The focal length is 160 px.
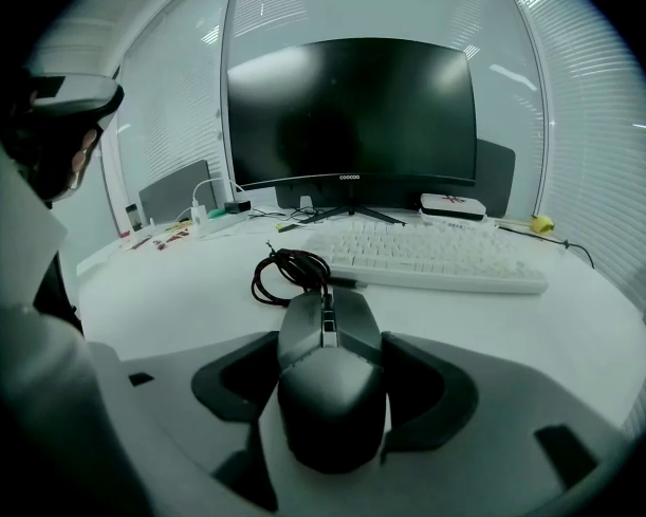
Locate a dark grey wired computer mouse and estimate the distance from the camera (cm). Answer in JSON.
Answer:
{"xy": [328, 394], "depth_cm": 7.2}

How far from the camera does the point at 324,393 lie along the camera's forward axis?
0.239 feet

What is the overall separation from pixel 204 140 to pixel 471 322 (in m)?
0.93

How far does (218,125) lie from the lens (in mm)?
453

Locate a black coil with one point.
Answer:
(290,275)

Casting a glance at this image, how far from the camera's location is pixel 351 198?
0.44 meters

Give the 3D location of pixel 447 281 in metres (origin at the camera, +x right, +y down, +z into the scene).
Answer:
(0.139, 0.027, 0.150)

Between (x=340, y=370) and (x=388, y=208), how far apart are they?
48.0 centimetres

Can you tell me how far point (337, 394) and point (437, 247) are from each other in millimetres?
204

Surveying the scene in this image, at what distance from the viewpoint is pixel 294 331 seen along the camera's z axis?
9.8cm

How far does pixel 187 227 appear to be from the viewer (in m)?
0.54

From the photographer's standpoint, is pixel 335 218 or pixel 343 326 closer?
pixel 343 326

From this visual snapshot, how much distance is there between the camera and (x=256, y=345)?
0.08 metres

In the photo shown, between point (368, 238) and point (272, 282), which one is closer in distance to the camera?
point (272, 282)

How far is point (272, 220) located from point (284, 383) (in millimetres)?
447

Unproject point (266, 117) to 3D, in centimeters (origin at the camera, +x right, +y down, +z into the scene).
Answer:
(-13.8, -33.7, 30.0)

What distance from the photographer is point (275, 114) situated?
0.965 feet

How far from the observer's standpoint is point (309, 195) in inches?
19.58

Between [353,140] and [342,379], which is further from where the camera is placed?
[353,140]
